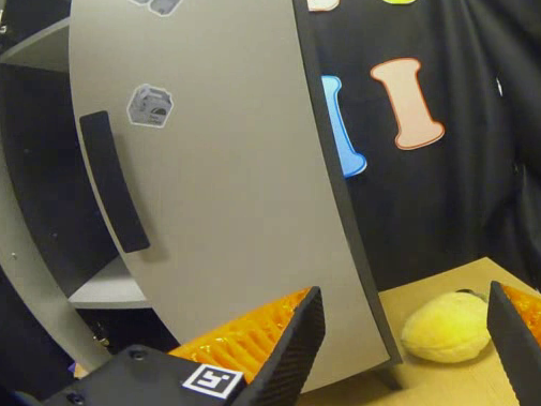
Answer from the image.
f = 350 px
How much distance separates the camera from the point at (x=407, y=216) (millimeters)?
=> around 1010 millimeters
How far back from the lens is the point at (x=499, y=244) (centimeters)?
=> around 101 centimeters
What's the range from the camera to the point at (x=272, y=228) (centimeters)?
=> around 41 centimeters
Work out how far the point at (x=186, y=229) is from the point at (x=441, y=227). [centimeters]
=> around 92 centimeters
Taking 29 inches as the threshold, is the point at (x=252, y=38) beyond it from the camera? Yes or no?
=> no
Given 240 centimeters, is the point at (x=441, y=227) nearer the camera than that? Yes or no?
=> yes
